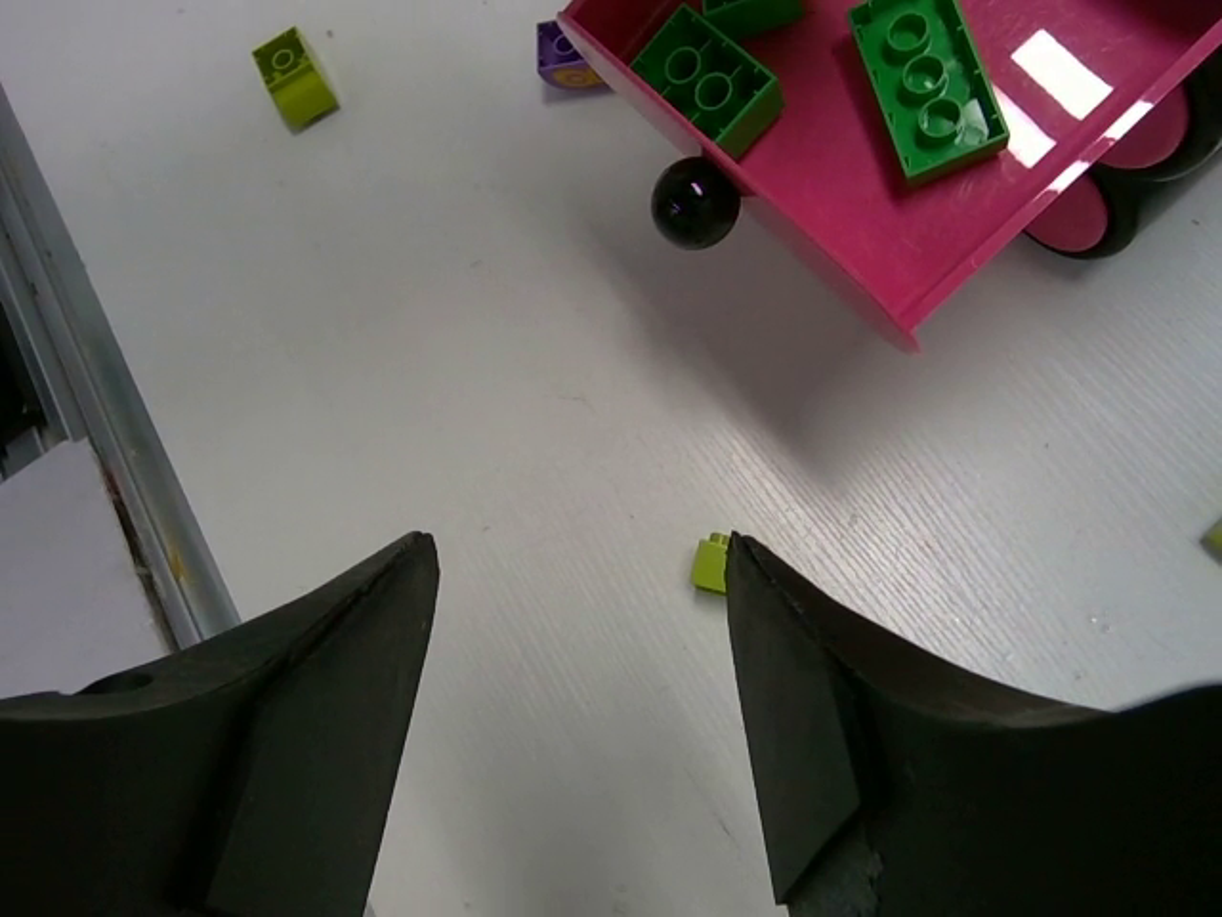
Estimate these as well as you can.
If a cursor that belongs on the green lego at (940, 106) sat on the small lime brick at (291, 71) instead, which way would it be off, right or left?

Left.

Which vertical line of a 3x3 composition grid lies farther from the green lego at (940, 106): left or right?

Left.

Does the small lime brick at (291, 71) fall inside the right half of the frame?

No.

